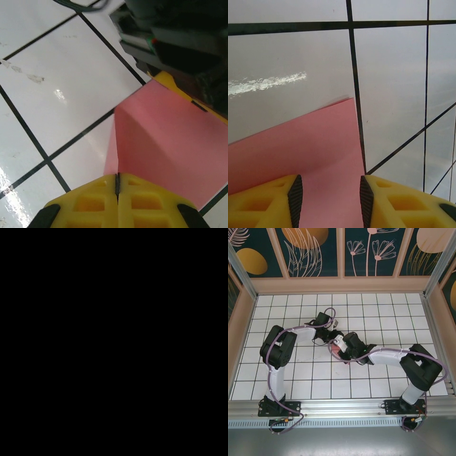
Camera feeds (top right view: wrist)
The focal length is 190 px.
distance from camera to the surface at x=228, y=58?
Answer: 6.5 centimetres.
Which one is deeper in the image, the surface at x=381, y=68 or the surface at x=279, y=22?
Answer: The surface at x=381, y=68.
Give the depth of the surface at x=359, y=28 relative to the camera.
Answer: 11.0 centimetres.
Identify whichever of the surface at x=313, y=84 and the surface at x=237, y=25 lies farther from the camera.
Answer: The surface at x=313, y=84.
